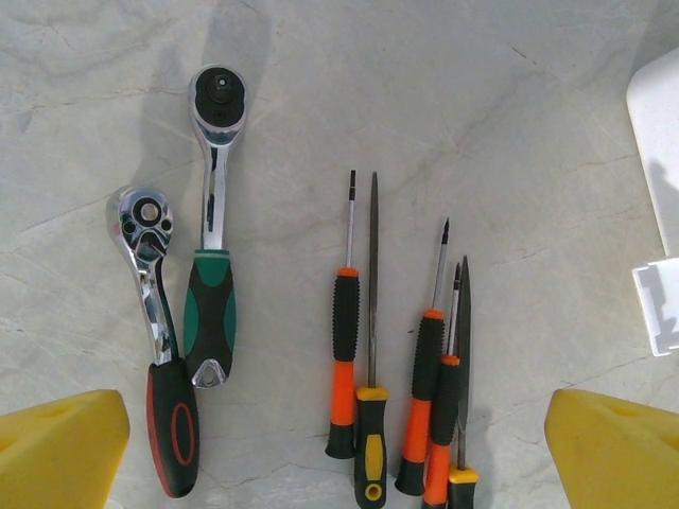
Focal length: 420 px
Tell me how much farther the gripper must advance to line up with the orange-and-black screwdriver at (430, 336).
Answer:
Roughly 4.3 inches.
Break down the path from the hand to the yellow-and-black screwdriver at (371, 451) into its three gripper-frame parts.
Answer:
Right: 0.7 inches / down: 4.2 inches / forward: 3.0 inches.
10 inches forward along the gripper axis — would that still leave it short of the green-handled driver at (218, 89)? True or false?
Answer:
False.
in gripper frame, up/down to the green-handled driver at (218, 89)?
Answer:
Up: 2.3 inches.
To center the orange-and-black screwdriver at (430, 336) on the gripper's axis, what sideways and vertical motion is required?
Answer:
Right: 2.0 inches / down: 2.4 inches.
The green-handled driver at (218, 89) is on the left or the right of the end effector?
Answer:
Left.
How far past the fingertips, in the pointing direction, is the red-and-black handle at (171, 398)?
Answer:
Roughly 2.9 inches.
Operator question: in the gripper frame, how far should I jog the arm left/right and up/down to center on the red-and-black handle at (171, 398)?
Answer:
Left: 2.9 inches / down: 2.7 inches.
